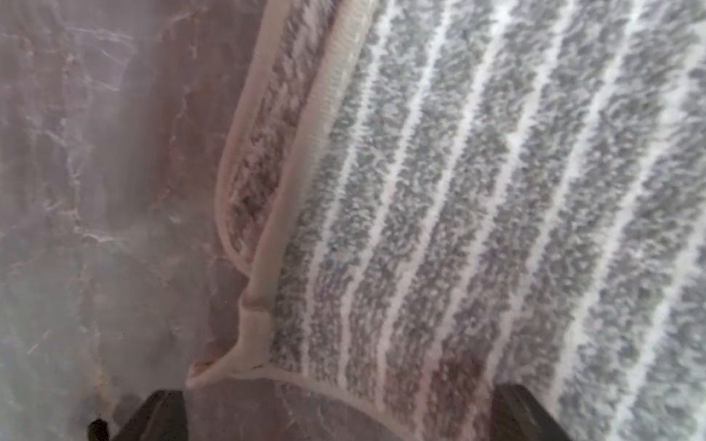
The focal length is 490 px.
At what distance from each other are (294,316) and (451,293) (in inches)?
1.99

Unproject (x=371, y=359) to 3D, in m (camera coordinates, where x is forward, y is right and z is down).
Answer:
(0.152, 0.005, 0.037)

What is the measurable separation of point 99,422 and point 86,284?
0.170 ft

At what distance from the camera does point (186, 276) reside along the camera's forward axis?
171 millimetres

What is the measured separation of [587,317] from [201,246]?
0.12 metres

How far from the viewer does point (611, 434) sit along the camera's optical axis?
0.430ft

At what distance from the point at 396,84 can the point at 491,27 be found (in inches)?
1.04

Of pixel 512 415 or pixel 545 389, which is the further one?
pixel 545 389

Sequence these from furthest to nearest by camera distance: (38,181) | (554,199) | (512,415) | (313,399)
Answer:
(38,181)
(313,399)
(554,199)
(512,415)

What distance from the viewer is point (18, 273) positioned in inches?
8.15

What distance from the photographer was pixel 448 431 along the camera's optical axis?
0.489 feet

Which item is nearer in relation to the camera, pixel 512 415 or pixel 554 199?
pixel 512 415

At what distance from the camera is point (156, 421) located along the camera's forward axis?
89 mm

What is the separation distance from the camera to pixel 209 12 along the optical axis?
0.14 m

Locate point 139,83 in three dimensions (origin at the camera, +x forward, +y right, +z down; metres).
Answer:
(0.154, -0.070, -0.042)

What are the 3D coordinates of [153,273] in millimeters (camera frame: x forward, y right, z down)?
(176, -71, 16)

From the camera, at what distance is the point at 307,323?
0.16 metres

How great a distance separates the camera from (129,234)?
0.17m

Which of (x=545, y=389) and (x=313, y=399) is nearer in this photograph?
(x=545, y=389)

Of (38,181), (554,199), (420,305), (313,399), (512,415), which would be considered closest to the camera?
(512,415)

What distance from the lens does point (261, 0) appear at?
0.13 meters

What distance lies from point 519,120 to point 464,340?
0.188 feet

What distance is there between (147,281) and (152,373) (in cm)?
3.5
